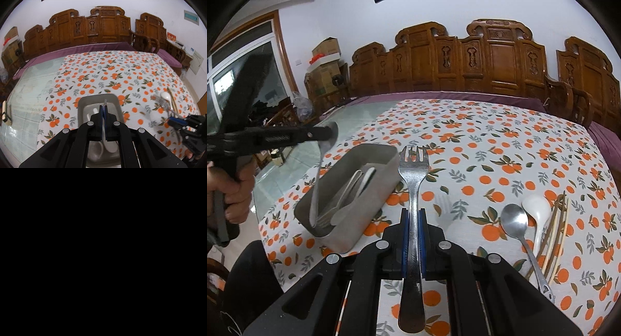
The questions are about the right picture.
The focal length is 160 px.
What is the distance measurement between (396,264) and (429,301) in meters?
0.126

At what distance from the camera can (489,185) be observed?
9.82 inches

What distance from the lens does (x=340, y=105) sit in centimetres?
157.5

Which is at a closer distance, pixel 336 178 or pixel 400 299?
pixel 400 299

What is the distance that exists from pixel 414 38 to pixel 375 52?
1.687ft

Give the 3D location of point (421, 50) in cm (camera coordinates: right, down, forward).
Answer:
(6.7, -105.9, 114.9)

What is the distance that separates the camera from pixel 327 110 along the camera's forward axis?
4.983ft

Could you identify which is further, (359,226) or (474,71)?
(474,71)

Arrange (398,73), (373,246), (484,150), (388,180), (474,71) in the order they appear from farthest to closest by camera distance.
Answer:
1. (398,73)
2. (474,71)
3. (484,150)
4. (388,180)
5. (373,246)

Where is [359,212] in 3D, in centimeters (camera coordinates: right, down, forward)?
(-7.8, 6.3, 21.4)

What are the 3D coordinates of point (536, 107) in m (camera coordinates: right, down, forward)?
(0.784, -0.401, 0.740)

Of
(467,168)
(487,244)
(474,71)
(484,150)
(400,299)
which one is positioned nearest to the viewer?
(400,299)

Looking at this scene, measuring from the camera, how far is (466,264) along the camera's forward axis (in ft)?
0.202

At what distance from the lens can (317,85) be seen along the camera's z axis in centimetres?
156.7

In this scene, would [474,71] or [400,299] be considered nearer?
[400,299]

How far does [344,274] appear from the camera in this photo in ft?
0.199

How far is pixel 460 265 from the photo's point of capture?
62 mm

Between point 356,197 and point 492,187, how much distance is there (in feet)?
0.794

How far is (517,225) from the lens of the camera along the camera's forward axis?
176 mm

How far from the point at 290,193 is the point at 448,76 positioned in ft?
4.306

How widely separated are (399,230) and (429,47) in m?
1.496

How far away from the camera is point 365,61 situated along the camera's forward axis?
1504mm

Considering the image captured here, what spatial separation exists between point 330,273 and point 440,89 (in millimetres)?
1409
